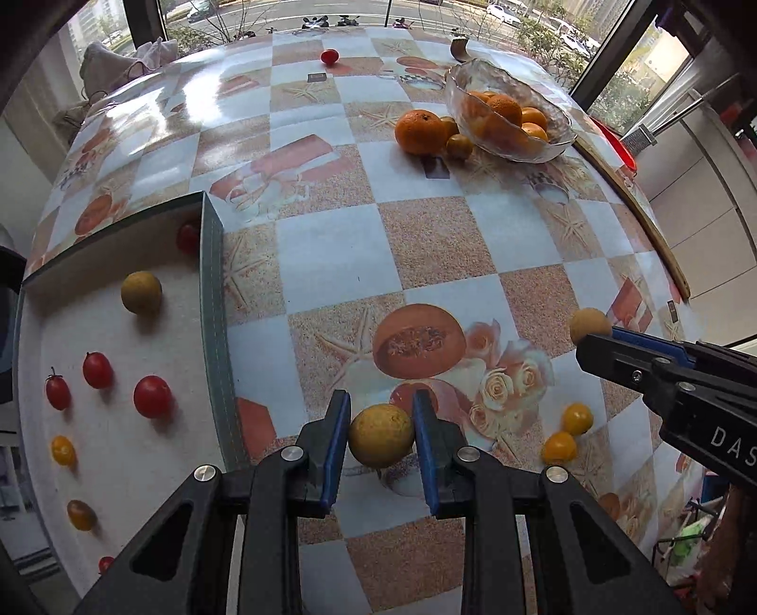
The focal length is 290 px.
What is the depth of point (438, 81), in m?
0.242
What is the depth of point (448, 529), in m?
0.132
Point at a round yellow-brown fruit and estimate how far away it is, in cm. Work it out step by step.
Position in the image: (382, 434)
Endpoints: (351, 452), (410, 418)
Apparent size = √((410 - 351)² + (452 - 418)²) = 68 px
Physical size ≈ 2.6 cm
Distance = focal length × physical size / apparent size = 290 × 2.6 / 68 = 11.1 cm
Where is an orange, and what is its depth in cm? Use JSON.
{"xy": [419, 131], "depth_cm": 17.3}
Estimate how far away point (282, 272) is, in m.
0.159
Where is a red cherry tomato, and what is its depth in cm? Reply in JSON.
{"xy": [154, 396], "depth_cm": 11.1}
